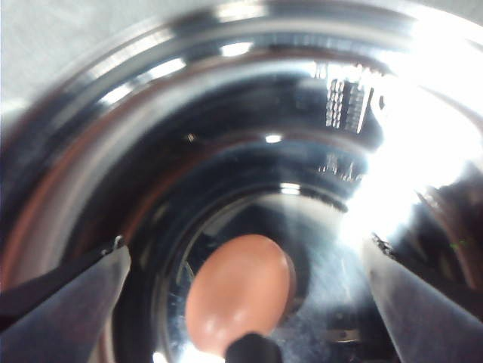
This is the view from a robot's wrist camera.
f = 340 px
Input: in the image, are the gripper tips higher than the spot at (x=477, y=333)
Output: yes
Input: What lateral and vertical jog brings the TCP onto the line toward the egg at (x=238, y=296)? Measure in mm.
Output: left by 3, then down by 23
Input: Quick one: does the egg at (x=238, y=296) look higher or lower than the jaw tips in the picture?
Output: lower
